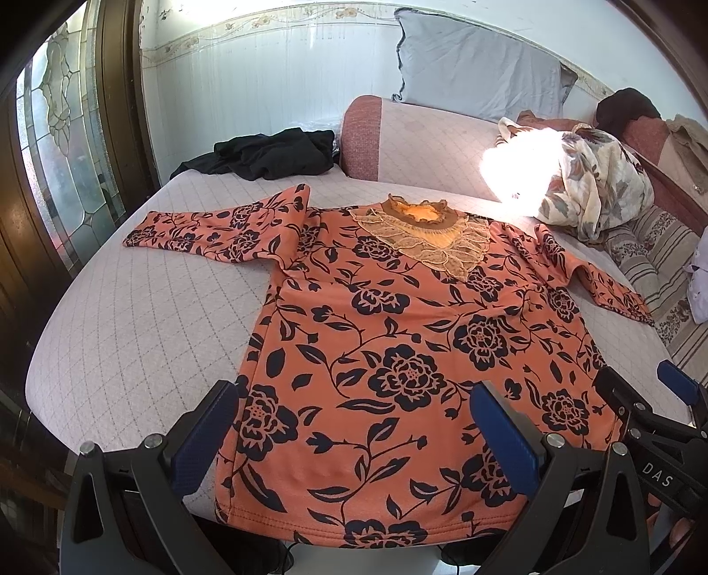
What's the distance from my viewpoint to pixel <151, 336>? Measure in millimetres. Number only.
266
Could you tell me how far apart pixel <127, 243> and pixel <151, 336> really are? Measure in millimetres. Number only.
287
So how far away from us is pixel <127, 243> in this picture? Measure in millimetres. Number only.
392
